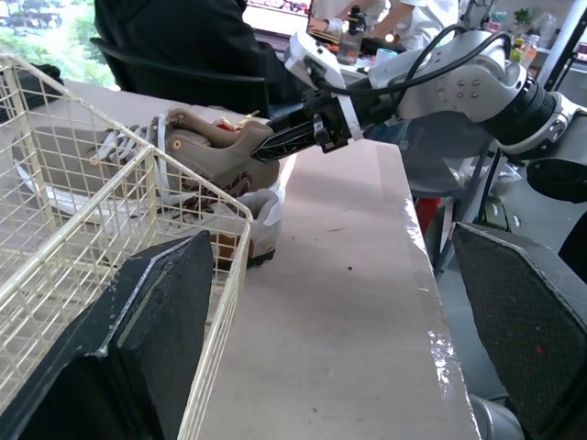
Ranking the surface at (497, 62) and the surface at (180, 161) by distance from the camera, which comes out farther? The surface at (180, 161).
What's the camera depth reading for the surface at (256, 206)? ~33.7 cm.
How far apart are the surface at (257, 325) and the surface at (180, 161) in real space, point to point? ~17.1 cm.
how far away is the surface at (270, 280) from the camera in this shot ~32.7 cm.
